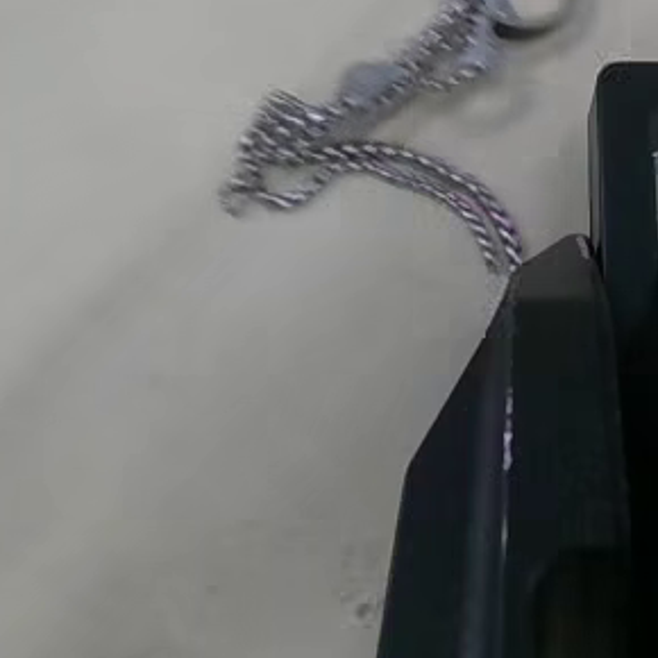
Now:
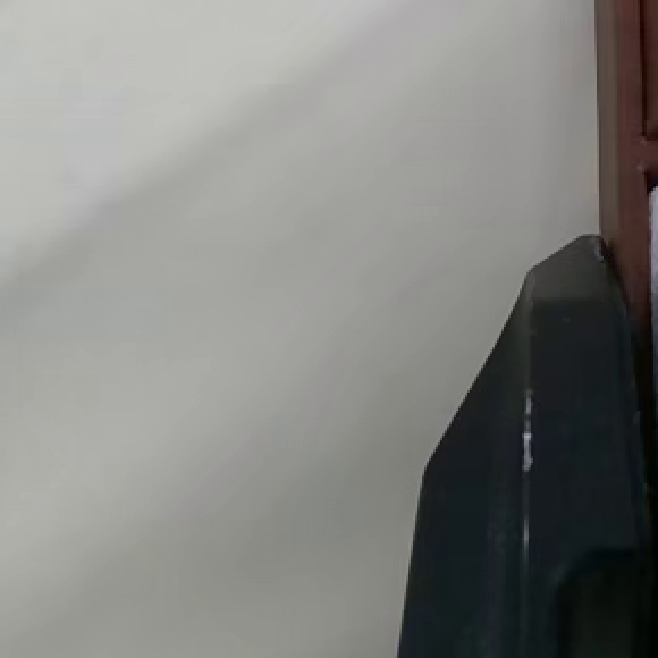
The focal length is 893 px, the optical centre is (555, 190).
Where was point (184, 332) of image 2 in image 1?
out of view
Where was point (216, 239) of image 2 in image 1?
out of view
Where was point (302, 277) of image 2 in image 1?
out of view
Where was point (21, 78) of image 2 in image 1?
out of view
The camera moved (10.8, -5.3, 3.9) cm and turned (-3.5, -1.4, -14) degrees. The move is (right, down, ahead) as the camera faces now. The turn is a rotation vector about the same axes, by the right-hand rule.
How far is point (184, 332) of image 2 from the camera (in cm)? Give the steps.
Same point in image 1: out of view, so can't triangulate
Depth ≈ 10.3 cm
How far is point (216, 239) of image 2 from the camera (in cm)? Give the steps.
Same point in image 1: out of view, so can't triangulate
Depth ≈ 10.7 cm
